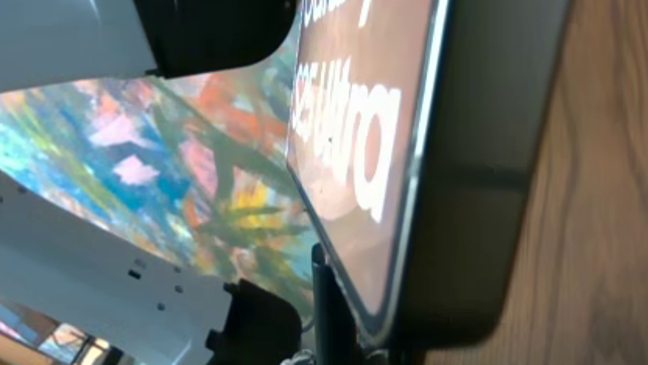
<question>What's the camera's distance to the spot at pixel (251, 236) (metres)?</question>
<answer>1.343 metres</answer>
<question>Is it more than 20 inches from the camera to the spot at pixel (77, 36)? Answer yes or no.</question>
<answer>No</answer>
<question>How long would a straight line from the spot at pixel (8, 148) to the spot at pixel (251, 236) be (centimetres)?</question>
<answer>73.3 centimetres</answer>
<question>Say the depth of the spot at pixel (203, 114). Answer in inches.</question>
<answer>41.8 inches</answer>
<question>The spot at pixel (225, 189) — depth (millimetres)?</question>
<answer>1234 millimetres</answer>
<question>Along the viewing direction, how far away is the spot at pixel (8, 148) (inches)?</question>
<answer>55.4 inches</answer>
